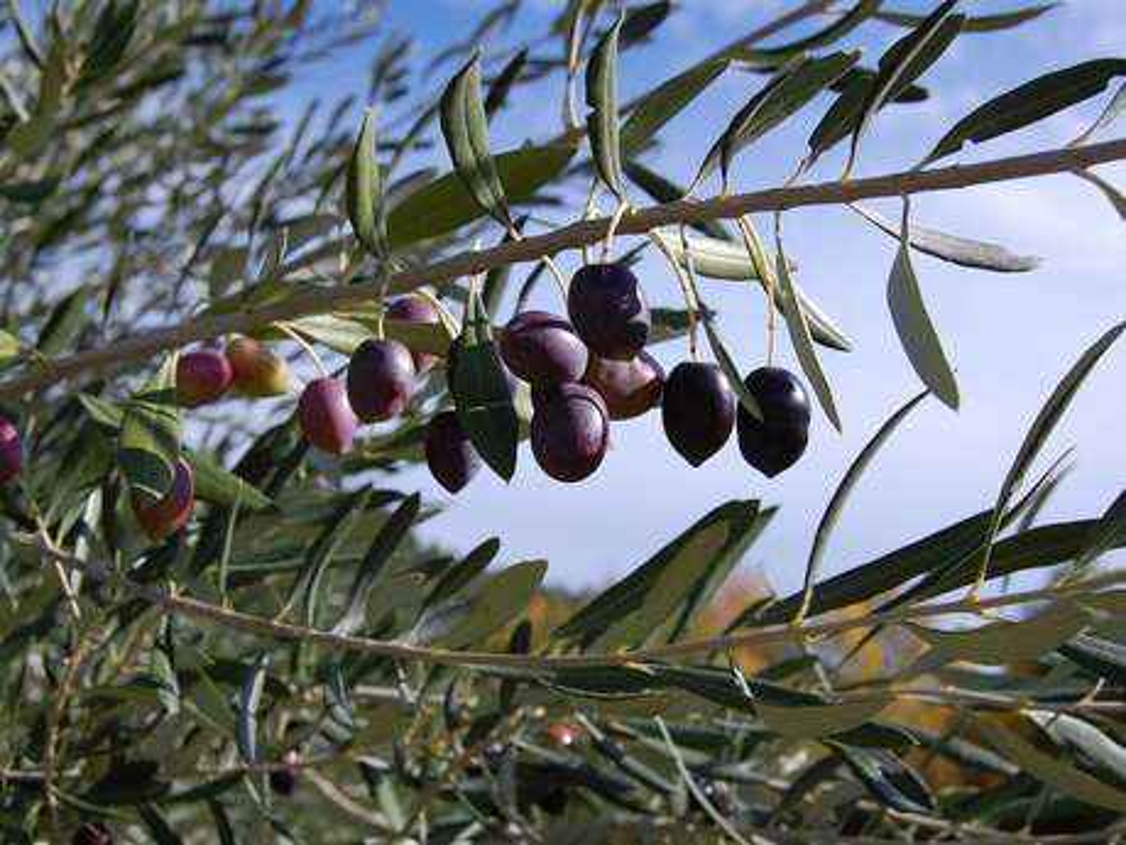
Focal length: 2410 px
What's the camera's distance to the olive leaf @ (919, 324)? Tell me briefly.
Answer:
48.3cm or so.
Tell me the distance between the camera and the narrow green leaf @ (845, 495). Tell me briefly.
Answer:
The camera is 55.4cm from the narrow green leaf @ (845, 495).
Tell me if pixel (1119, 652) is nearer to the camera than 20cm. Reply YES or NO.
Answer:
NO.
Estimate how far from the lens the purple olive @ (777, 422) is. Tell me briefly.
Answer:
The purple olive @ (777, 422) sits about 51.8cm away.
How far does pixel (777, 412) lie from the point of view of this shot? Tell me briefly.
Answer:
I'd estimate 51.9cm.
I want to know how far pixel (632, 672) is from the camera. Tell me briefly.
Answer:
54.0cm or so.
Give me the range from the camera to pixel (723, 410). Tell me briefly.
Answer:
51.5cm from the camera.
